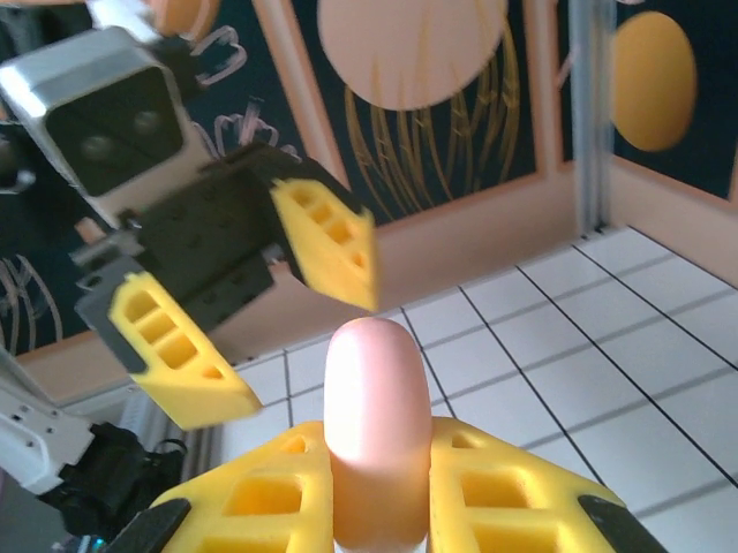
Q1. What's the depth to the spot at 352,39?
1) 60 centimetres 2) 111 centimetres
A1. 1) 60 centimetres

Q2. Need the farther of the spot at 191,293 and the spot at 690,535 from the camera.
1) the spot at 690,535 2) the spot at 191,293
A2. 1) the spot at 690,535

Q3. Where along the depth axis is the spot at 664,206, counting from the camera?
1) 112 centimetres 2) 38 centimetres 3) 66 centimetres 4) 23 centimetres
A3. 3) 66 centimetres

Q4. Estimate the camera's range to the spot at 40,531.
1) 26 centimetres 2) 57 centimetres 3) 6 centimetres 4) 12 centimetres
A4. 2) 57 centimetres

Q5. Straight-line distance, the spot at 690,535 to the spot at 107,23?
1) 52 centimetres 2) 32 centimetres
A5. 1) 52 centimetres

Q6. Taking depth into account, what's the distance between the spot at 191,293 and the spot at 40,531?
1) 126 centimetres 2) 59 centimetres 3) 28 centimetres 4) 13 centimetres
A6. 2) 59 centimetres

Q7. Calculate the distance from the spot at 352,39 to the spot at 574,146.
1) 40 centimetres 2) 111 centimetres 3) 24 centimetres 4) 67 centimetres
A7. 1) 40 centimetres

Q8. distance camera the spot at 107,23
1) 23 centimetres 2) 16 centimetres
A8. 2) 16 centimetres

